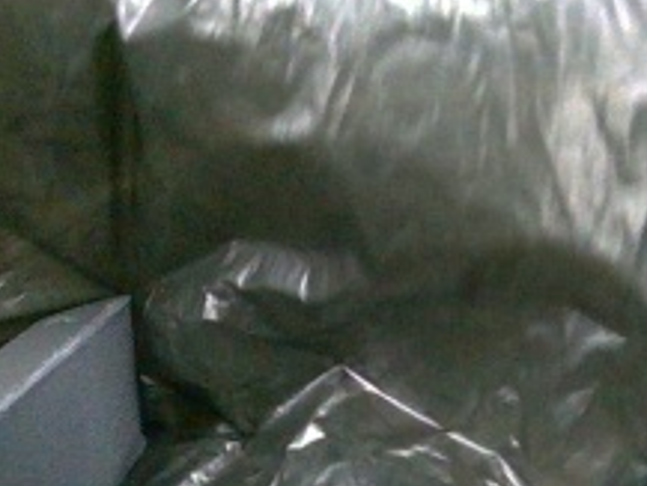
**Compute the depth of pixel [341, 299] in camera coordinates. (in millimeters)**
about 87 mm

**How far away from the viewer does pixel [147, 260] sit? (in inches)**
about 3.6 in

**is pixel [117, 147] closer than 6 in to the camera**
yes

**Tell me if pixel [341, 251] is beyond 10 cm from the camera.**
no

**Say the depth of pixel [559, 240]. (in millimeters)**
about 77 mm

